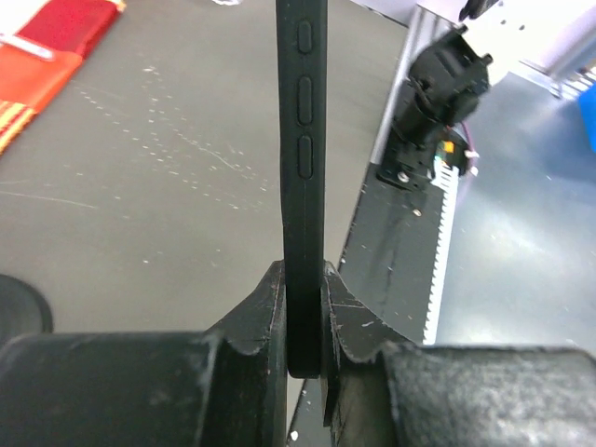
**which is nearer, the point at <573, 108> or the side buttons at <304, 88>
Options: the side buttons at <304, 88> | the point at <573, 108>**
the side buttons at <304, 88>

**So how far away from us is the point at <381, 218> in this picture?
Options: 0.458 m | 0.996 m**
0.458 m

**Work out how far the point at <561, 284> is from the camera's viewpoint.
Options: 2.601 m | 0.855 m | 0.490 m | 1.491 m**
0.490 m

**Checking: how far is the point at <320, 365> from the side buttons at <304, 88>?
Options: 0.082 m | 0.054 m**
0.082 m

